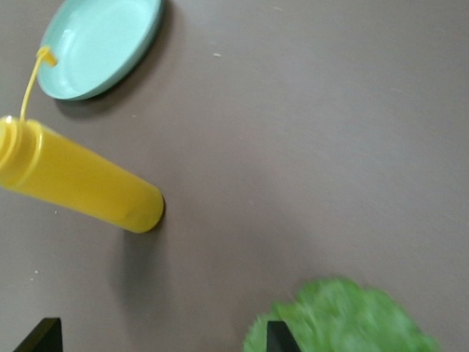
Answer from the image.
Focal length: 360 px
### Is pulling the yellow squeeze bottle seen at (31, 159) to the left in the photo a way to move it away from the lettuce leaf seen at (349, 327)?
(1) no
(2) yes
(2)

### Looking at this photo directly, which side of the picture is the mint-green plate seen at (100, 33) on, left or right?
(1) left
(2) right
(1)

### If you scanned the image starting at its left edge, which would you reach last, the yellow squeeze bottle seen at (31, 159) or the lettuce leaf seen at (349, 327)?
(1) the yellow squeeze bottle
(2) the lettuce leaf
(2)

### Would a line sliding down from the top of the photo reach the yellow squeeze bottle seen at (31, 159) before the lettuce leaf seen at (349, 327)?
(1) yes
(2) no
(1)

